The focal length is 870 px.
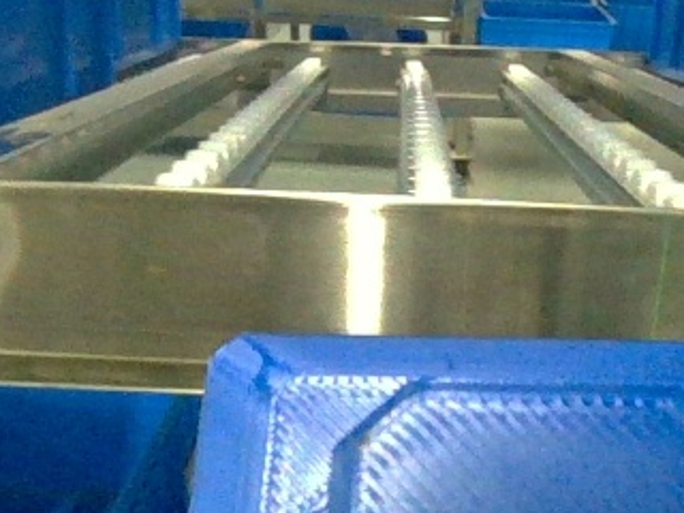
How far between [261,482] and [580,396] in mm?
25

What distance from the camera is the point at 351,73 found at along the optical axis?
127.6 centimetres

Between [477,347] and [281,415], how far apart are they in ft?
0.053

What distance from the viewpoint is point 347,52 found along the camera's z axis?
1.252 m

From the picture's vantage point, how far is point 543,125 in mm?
869

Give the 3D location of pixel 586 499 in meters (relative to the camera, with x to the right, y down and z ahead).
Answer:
(0.018, 0.018, 0.061)

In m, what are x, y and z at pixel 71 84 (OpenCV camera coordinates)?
(-0.213, -0.135, 0.714)

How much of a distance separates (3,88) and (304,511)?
1.965 ft

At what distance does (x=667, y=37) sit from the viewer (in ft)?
3.661

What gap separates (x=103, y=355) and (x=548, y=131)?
559 mm

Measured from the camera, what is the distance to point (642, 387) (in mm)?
63

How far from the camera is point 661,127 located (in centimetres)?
77.8

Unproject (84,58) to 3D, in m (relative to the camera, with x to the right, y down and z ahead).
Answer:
(-0.212, -0.162, 0.746)

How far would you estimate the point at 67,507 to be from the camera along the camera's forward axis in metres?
1.051

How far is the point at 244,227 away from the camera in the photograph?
0.366 meters

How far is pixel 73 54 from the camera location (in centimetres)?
72.0

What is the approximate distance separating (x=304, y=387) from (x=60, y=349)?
13.72 inches
